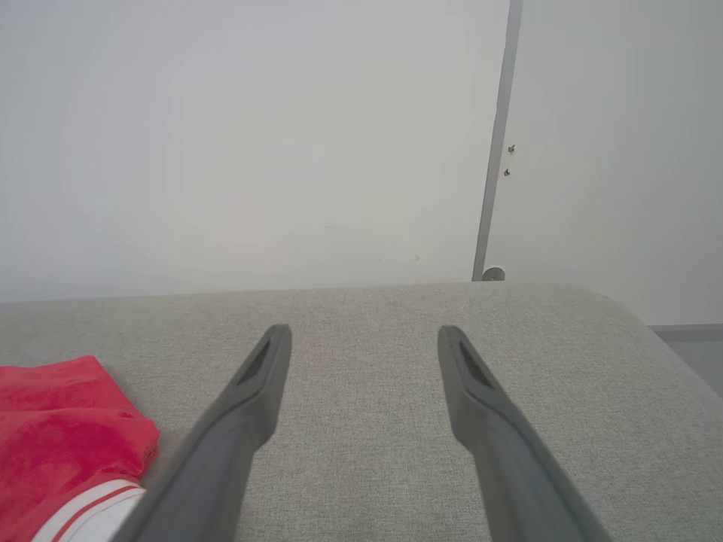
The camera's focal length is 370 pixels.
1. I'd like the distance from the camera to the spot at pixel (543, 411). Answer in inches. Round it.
12 in.
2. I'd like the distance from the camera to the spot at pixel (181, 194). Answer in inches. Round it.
22 in.
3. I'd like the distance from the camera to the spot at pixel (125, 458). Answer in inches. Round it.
9 in.
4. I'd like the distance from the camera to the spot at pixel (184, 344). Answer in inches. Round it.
15 in.
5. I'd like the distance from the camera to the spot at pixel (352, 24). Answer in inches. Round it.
19 in.
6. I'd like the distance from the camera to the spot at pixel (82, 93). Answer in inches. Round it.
20 in.
